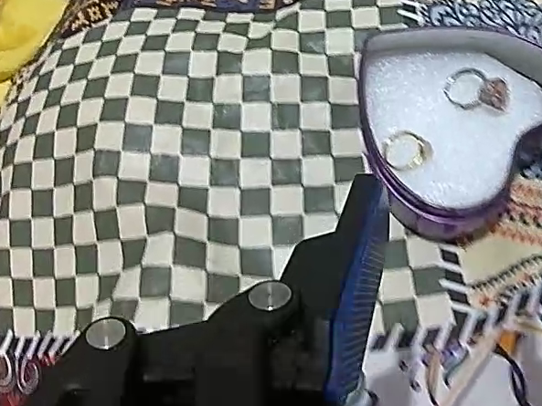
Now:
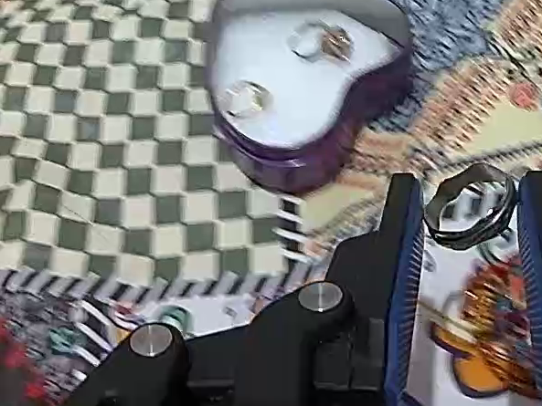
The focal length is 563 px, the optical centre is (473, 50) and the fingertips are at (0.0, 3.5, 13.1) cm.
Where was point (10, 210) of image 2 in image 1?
[147, 264]
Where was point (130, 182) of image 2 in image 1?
[278, 230]
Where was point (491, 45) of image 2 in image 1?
out of view
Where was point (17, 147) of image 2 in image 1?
[148, 193]
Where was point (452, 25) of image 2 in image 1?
out of view
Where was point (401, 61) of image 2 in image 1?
out of view
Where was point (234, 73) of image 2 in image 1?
[389, 121]
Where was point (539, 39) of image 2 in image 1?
out of view
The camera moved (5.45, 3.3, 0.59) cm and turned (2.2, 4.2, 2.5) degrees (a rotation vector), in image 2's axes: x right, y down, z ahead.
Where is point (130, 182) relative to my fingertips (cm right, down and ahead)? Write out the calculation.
Same point in image 1: (278, 230)
Lens distortion: too large to triangulate
Estimated depth ~ 21.2 cm
Right of the camera ~ -15.3 cm
Down from the camera ~ 5.9 cm
From the fingertips = (right, down, depth) - fingertips = (-15.3, 5.9, 21.2) - (0.0, 3.5, 13.1) = (-15.3, 2.4, 8.1) cm
Between the fingers? no
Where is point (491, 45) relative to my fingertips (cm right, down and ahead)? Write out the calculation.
Same point in image 1: out of view, so can't triangulate
Estimated depth ~ 26.8 cm
Right of the camera = (x - centre x) * depth / focal length = (491 - 473) * 26.8 / 563 = 0.9 cm
Down from the camera = (y - centre y) * depth / focal length = (45 - 50) * 26.8 / 563 = -0.2 cm
From the fingertips = (right, down, depth) - fingertips = (0.9, -0.2, 26.8) - (0.0, 3.5, 13.1) = (0.9, -3.7, 13.7) cm
Between the fingers? no
